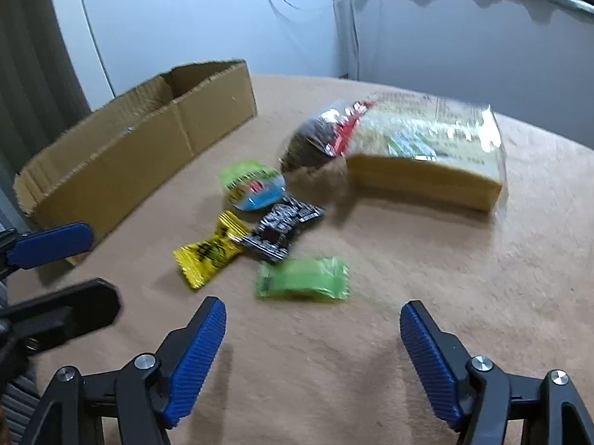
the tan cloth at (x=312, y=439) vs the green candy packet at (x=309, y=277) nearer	tan cloth
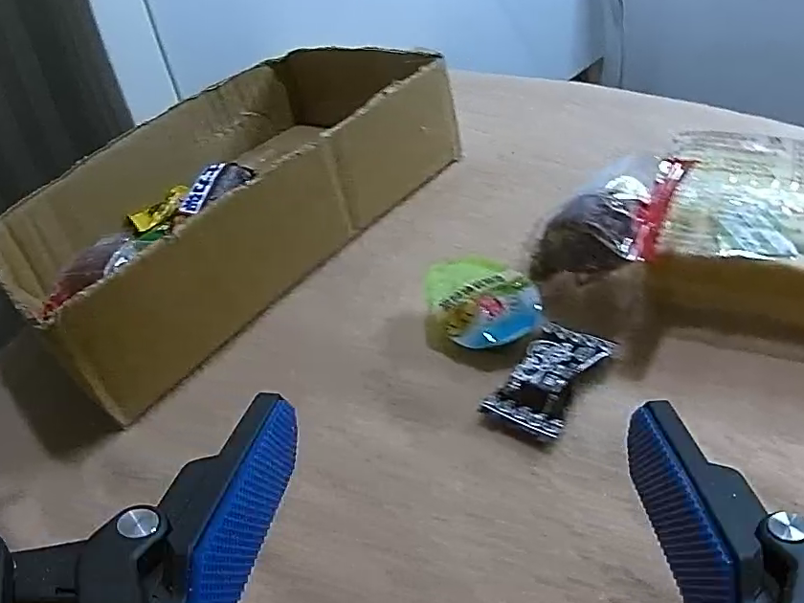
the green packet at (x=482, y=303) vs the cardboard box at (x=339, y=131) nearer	green packet
